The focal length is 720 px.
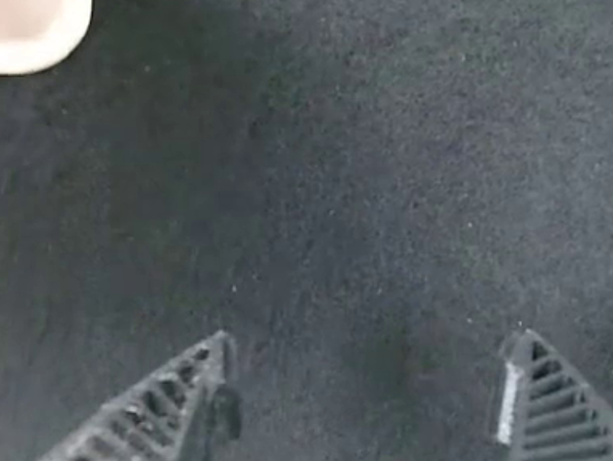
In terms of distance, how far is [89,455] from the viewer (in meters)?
0.097

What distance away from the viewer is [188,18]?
0.639ft

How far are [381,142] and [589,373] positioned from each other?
73 millimetres

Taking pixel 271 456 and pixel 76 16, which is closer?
pixel 271 456

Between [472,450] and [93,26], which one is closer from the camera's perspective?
[472,450]

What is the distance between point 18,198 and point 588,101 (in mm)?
143

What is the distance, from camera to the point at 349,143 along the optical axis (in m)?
0.182

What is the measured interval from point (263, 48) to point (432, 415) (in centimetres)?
10.2

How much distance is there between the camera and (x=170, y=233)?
176 millimetres

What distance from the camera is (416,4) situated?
0.193 m

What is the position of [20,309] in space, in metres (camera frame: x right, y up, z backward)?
(-0.068, -0.019, -0.172)

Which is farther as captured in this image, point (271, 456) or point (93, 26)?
point (93, 26)

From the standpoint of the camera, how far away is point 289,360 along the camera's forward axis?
16.5cm

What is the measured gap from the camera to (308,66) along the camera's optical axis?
189mm

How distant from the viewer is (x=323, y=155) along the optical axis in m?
0.181

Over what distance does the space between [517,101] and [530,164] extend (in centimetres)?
1.7

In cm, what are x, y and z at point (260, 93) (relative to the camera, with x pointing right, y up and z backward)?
(-1.2, 3.5, -18.7)

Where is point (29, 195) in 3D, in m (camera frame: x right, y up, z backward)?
(-0.069, 0.009, -0.181)

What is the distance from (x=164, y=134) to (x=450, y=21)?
79 millimetres

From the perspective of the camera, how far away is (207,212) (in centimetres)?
17.7
